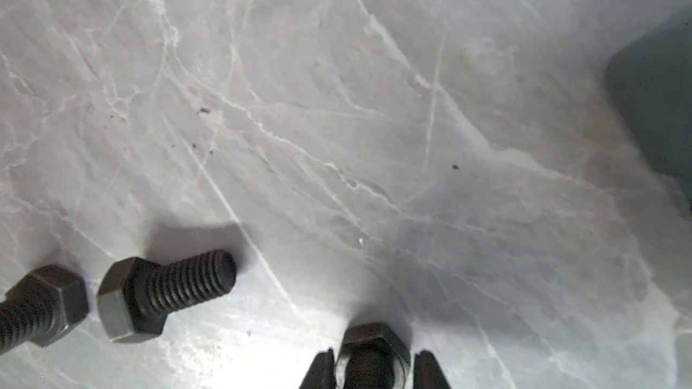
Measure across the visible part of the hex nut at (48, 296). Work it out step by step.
Physical size ≈ 2.2 cm
Opposite edges: (34, 270), (68, 331)
Size in pixels = √((68 − 34)² + (331 − 270)²) = 70 px
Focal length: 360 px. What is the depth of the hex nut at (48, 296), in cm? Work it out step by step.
Distance from the camera = focal length × physical size / size in pixels = 360 × 2.2 / 70 = 11.3 cm
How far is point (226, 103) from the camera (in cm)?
11.6
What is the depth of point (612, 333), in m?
0.108
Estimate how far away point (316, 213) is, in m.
0.116
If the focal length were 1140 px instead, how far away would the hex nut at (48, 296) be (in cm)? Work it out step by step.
Distance from the camera = focal length × physical size / size in pixels = 1140 × 2.2 / 70 = 35.8 cm
